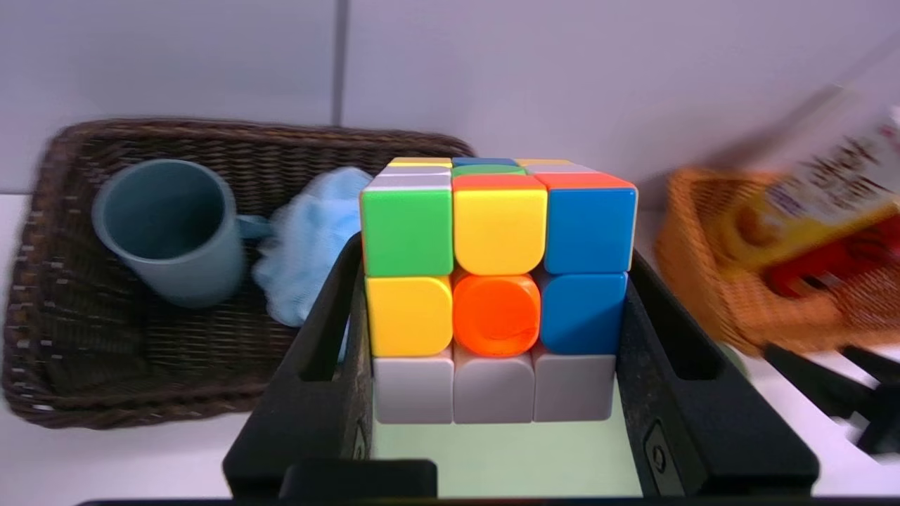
the blue-grey cup at (164,204) actual length (m) ... 0.116
